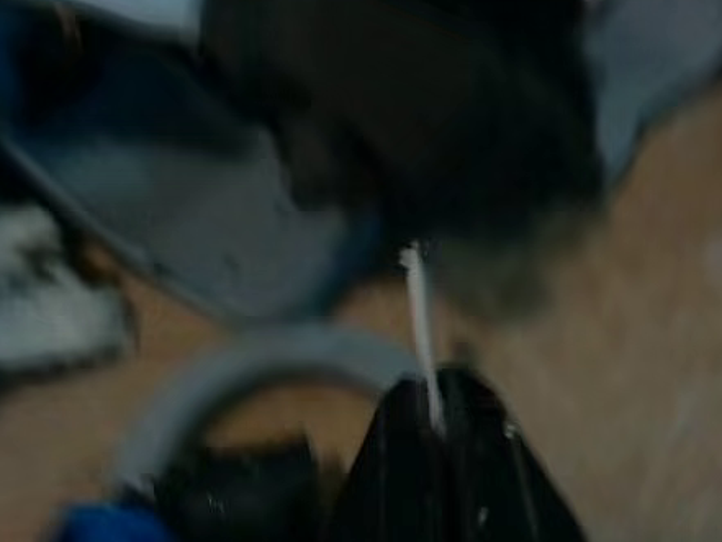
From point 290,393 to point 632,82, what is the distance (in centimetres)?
13.9

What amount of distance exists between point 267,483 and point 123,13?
0.366ft

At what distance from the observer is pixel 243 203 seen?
0.172m

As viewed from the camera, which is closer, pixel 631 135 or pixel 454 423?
pixel 454 423

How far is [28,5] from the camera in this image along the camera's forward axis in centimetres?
14.7

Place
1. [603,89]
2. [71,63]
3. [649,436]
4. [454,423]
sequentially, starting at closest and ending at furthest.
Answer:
1. [454,423]
2. [649,436]
3. [71,63]
4. [603,89]

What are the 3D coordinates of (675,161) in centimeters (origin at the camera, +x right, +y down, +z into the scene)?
(8.9, -3.1, 18.5)

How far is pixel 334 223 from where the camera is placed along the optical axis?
16.5 cm

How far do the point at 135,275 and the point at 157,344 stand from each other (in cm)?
2.0

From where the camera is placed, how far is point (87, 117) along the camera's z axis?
165 millimetres

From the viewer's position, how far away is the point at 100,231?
0.512 feet

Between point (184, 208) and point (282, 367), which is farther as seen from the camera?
point (184, 208)

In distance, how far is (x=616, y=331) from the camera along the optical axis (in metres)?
0.149

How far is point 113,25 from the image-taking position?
16.6cm

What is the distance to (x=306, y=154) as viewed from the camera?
6.23 inches

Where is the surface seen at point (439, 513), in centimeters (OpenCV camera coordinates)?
(0.9, 2.8, 7.5)

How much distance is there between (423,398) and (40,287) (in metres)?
0.095

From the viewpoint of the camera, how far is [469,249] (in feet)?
0.551

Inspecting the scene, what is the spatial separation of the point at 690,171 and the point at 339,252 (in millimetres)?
102

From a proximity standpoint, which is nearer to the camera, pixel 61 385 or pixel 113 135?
pixel 61 385

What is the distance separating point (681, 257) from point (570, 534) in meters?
0.113

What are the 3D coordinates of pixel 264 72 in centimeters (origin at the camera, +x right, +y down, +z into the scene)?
(-2.2, -4.5, 15.3)

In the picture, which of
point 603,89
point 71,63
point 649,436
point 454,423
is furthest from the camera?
point 603,89
